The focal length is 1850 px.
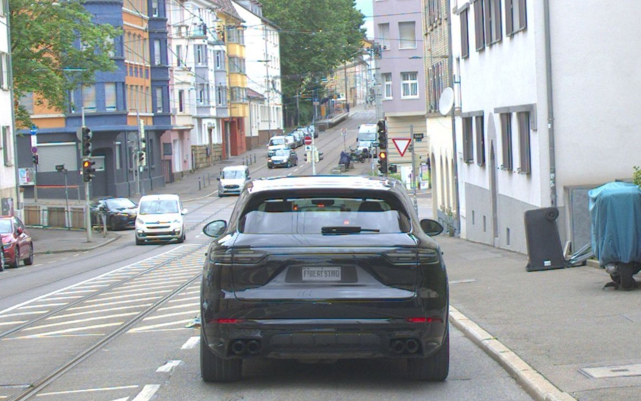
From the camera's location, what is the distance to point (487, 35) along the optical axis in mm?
48426

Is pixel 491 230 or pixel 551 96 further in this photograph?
pixel 491 230

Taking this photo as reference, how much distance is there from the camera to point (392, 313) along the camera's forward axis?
44.8ft

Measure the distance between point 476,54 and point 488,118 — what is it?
12.5 ft

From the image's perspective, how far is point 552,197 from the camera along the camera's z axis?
118 feet

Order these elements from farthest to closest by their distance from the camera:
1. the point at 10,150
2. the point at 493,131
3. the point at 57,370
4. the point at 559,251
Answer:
the point at 10,150 → the point at 493,131 → the point at 559,251 → the point at 57,370

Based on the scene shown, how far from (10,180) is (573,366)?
5630 cm

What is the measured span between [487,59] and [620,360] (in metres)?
34.1

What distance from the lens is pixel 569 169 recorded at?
115ft

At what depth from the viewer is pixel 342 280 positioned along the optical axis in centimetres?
1369

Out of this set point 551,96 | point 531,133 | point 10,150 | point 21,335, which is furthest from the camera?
point 10,150

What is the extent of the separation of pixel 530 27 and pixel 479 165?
18061mm

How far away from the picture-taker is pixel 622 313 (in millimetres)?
20372

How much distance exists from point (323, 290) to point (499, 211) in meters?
34.3

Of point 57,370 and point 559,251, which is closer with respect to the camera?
point 57,370

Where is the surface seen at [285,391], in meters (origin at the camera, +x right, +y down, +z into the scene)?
(-0.27, 1.45, 14.17)

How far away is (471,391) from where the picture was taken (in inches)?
565

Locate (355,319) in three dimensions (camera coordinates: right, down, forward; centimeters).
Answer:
(25, 87, 1358)

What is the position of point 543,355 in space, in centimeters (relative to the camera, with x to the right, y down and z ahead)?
(196, 135, 1615)

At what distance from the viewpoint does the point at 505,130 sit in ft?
149

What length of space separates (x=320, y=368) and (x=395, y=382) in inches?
29.1

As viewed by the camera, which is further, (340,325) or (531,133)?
(531,133)

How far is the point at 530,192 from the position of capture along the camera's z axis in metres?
40.0
